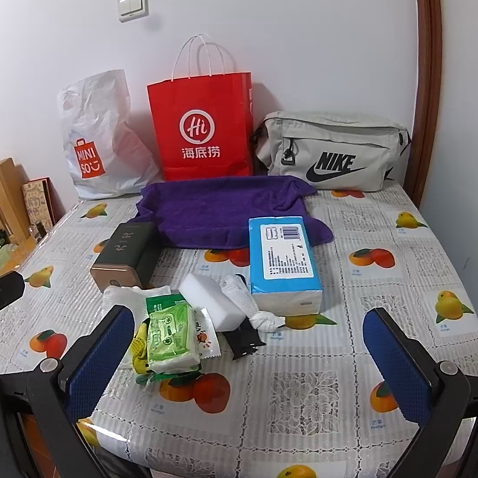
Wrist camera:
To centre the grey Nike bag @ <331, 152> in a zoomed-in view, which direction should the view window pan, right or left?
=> right
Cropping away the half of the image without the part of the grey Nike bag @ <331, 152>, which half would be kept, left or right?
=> right
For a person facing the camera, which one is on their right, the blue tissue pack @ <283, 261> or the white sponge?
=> the white sponge
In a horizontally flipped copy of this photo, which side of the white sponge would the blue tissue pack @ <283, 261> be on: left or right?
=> left
